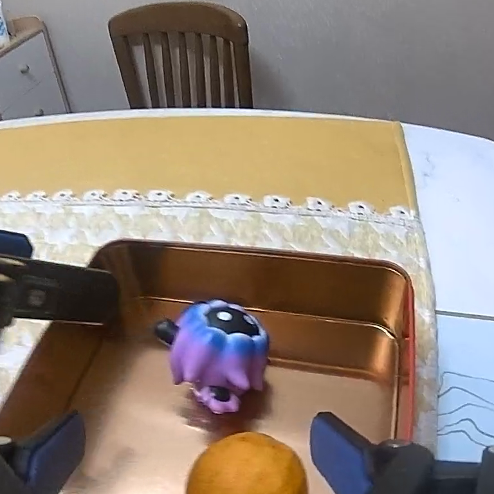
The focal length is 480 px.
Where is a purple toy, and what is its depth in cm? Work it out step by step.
Pixel: (218, 343)
Edges: (173, 379), (265, 331)
Size in the image = √((265 - 173)² + (379 - 331)²) = 104 px
True size ≈ 5.3 cm
Depth = focal length × true size / size in the image = 480 × 5.3 / 104 = 24.5 cm
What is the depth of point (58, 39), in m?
1.164
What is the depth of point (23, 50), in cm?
106.7
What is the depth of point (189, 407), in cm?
26.9
